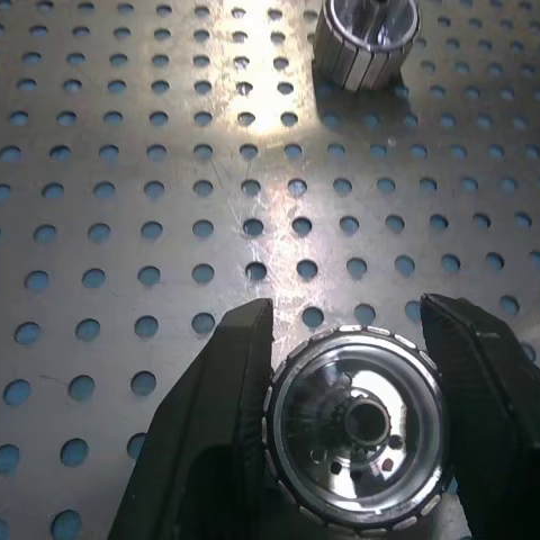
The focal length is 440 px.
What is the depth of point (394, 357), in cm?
9.2
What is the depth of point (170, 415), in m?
0.069
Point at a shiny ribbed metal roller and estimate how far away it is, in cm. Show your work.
Position in the image: (363, 36)
Endpoints: (314, 45), (411, 45)
Apparent span = 411 − 314 = 97 px
Real span ≈ 3.7 cm
Depth = focal length × real span ÷ apparent span = 440 × 3.7 ÷ 97 = 16.8 cm
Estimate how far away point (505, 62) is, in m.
0.194
